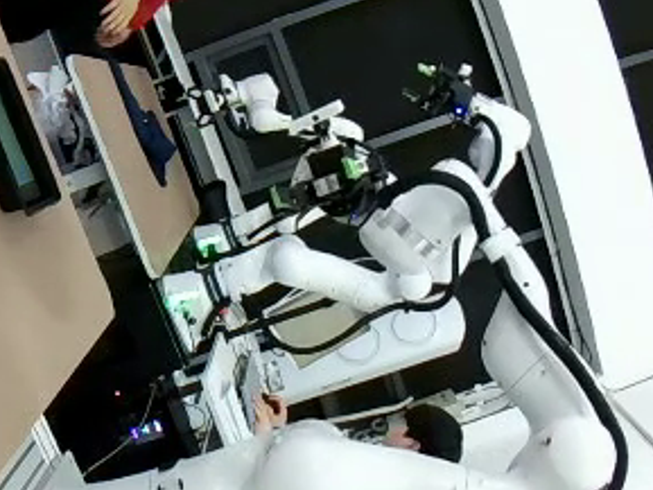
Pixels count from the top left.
Point (163, 432) sits 95 inches from the camera.
Measured point to point, point (86, 159) and point (163, 432) are 34 inches apart.
When point (5, 159) and point (168, 303) are compared by camera distance, the farther is point (168, 303).
In this image, the depth of point (16, 375) is roughly 28 inches.
In this image, the depth of point (86, 159) is roughly 84 inches.
